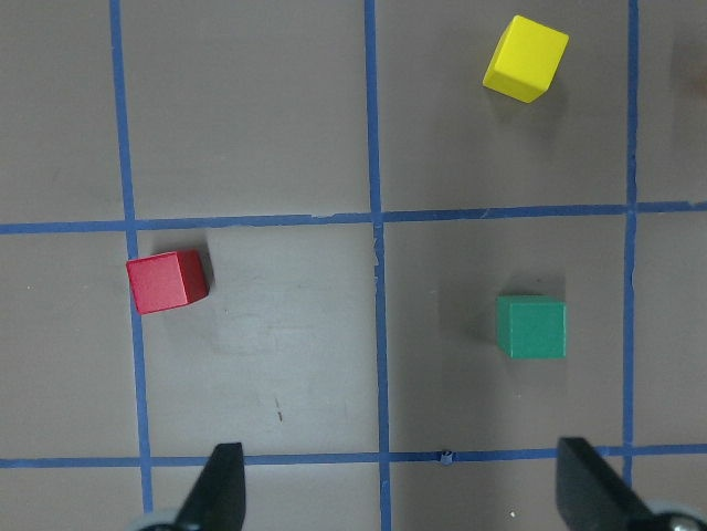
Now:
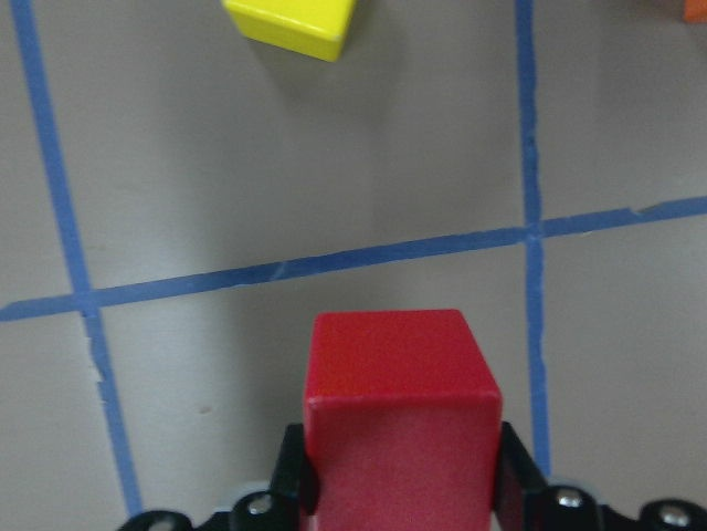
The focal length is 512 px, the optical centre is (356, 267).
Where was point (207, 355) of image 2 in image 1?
[436, 257]
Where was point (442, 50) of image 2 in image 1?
[589, 104]
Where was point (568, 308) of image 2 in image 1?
[648, 255]
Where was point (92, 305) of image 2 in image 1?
[380, 220]
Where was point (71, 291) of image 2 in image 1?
[370, 211]
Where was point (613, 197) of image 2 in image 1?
[678, 193]
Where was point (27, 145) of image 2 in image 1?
[363, 131]
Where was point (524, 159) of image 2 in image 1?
[629, 166]
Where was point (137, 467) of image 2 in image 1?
[385, 320]
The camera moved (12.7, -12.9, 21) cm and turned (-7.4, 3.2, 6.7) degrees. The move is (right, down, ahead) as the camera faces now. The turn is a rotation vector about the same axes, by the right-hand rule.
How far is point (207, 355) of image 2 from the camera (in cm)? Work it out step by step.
Same point in image 1: (436, 257)
Lens distortion: small
Without the rotation = (436, 257) rotated by (7.4, -3.2, -6.7) degrees = (402, 183)
Disparity in x = 402 − 207 = 195 px
Pixels from centre = 402 − 356 = 46 px
Depth = (focal length × move right − pixels from centre × move ahead) ÷ disparity = (512 × 12.7 − 46 × 21) ÷ 195 = (6502.4 − 966) ÷ 195 = 5536.4 ÷ 195 = 28.4 cm
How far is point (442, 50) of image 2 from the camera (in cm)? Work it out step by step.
Same point in image 1: (589, 104)
Lens distortion: small
Without the rotation = (589, 104) rotated by (7.4, -3.2, -6.7) degrees = (542, 7)
Disparity in x = 542 − 442 = 100 px
Pixels from centre = 542 − 356 = 186 px
Depth = (focal length × move right − pixels from centre × move ahead) ÷ disparity = (512 × 12.7 − 186 × 21) ÷ 100 = (6502.4 − 3906) ÷ 100 = 2596.4 ÷ 100 = 26.0 cm
